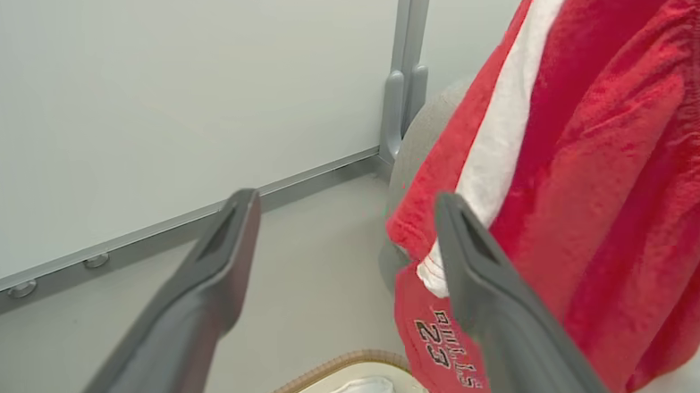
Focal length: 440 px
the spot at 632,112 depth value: 0.175 meters.
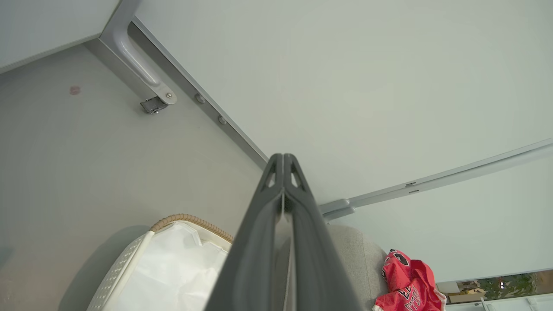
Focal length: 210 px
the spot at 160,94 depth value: 0.522 meters.
